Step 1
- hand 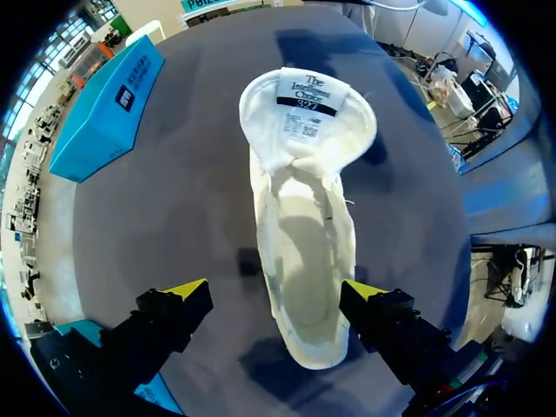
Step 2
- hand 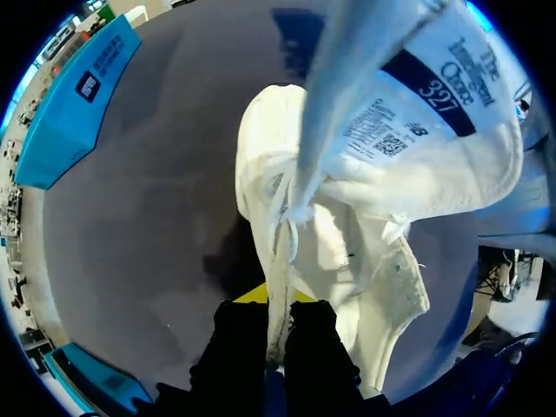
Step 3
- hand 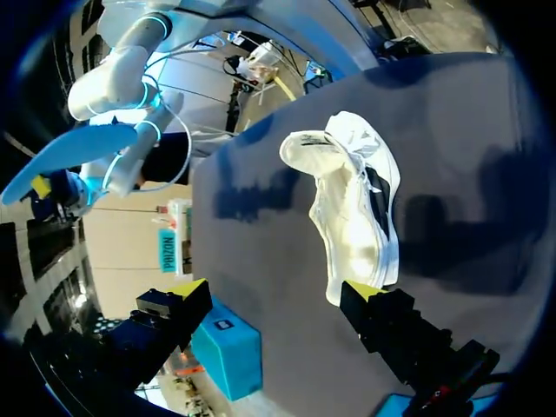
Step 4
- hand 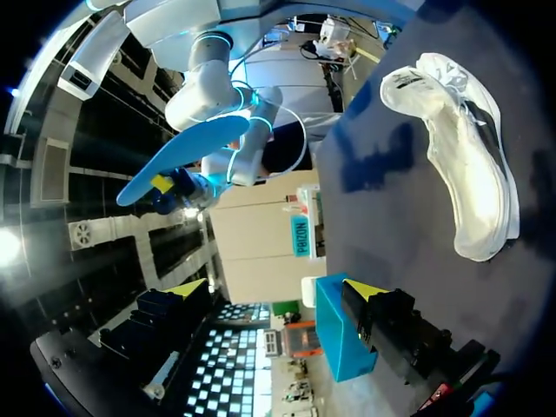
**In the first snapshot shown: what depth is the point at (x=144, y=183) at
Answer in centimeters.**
approximately 26.7 cm

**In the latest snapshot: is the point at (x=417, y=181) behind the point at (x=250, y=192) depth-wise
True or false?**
false

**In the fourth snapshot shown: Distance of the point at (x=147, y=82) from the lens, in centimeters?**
approximately 362.4 cm

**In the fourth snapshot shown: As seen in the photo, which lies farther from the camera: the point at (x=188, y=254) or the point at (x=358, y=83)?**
the point at (x=188, y=254)

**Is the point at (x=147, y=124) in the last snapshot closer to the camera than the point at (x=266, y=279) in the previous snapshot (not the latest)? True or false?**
false

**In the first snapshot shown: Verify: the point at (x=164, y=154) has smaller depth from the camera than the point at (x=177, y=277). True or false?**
false

